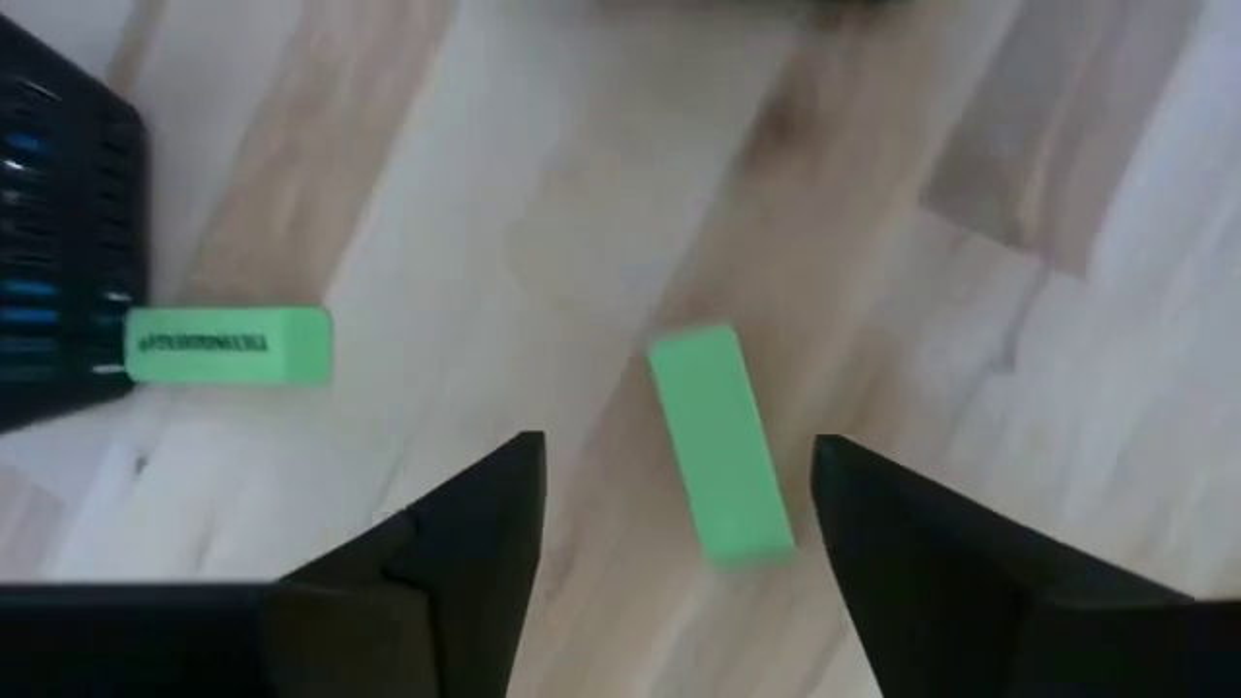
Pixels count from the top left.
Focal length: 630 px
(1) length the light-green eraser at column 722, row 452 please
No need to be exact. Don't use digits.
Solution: Five centimetres.
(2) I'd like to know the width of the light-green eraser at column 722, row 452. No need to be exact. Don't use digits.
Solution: Two centimetres.
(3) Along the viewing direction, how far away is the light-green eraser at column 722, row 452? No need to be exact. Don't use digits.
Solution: Fourteen centimetres.
